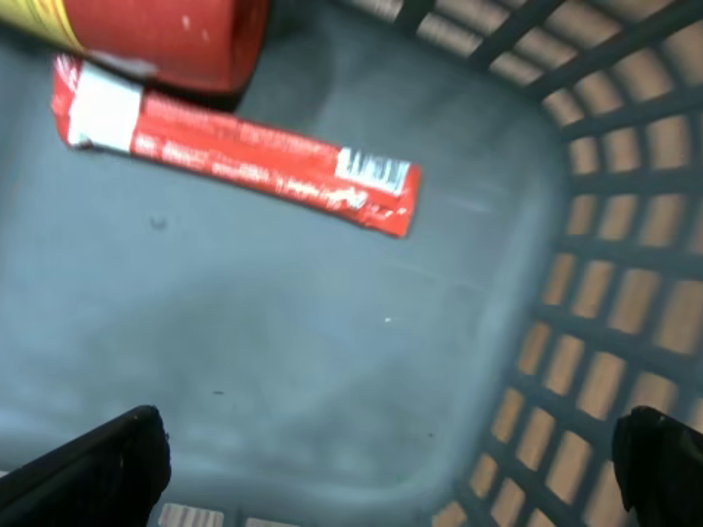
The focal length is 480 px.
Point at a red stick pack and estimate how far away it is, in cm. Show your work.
Location: (114, 116)
Endpoints: (53, 95), (414, 208)
Span in pixels = sqrt((414 - 53)^2 + (208 - 95)^2) = 378 px
True span ≈ 15.5 cm
Depth = focal length * true span / span in pixels = 480 * 15.5 / 378 = 19.7 cm
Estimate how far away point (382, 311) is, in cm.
23.3
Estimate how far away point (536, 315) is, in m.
0.236
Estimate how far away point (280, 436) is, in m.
0.229
